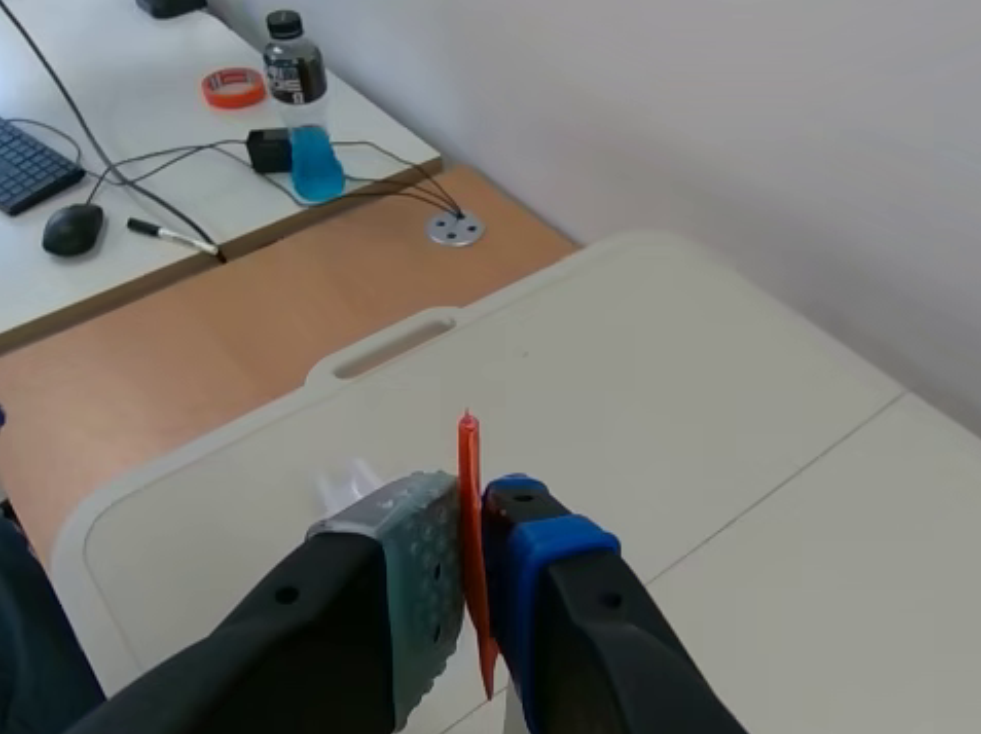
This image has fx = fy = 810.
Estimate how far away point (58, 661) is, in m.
1.166
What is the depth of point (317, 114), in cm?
102.6
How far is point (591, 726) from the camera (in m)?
0.082
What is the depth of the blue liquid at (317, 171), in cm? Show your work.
Physical size ~ 9.3 cm
Edges: (315, 125), (319, 199)
Size in the image = sqrt((319 - 315)**2 + (199 - 125)**2) = 74 px
Distance from the camera = focal length * physical size / size in the image = 810 * 9.3 / 74 = 101.8 cm
